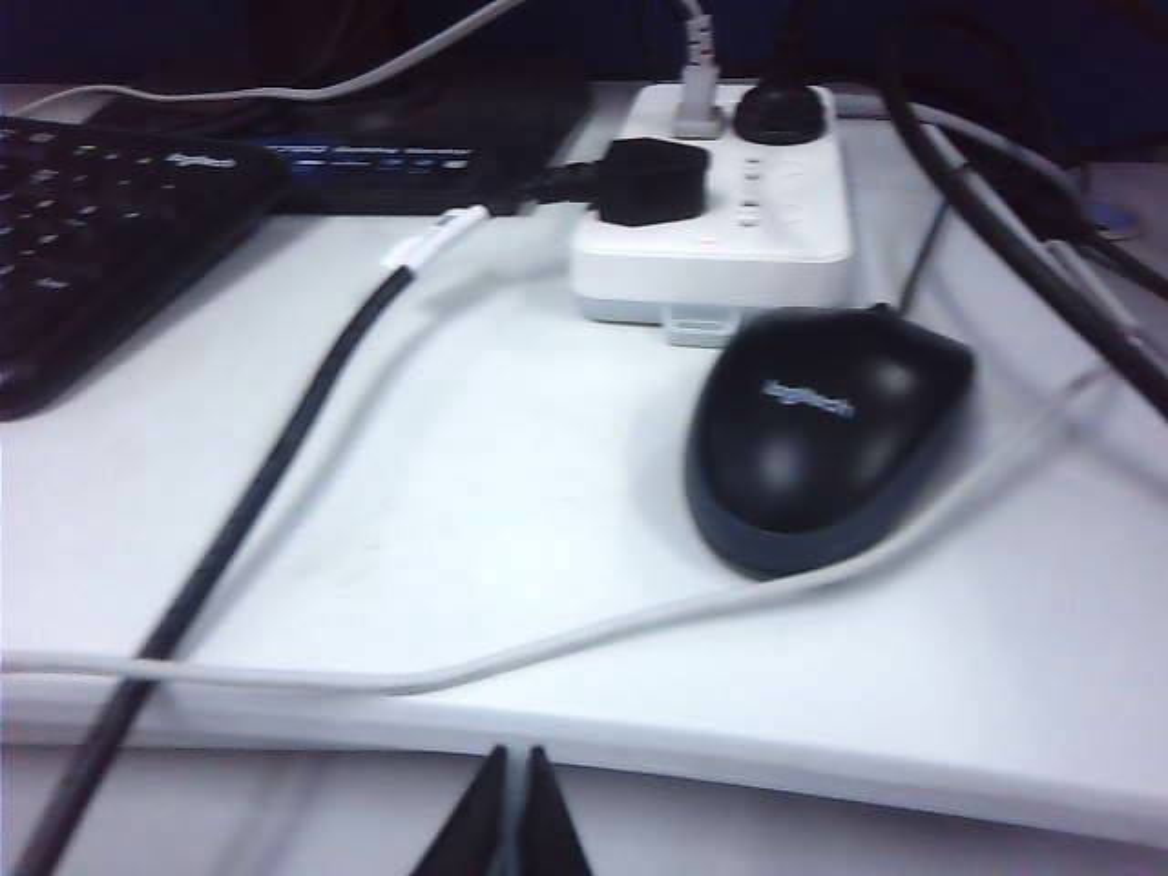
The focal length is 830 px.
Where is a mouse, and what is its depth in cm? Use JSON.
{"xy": [825, 420], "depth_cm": 19.7}
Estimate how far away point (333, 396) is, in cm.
25.3
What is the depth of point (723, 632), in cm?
18.2
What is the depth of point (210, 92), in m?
0.457
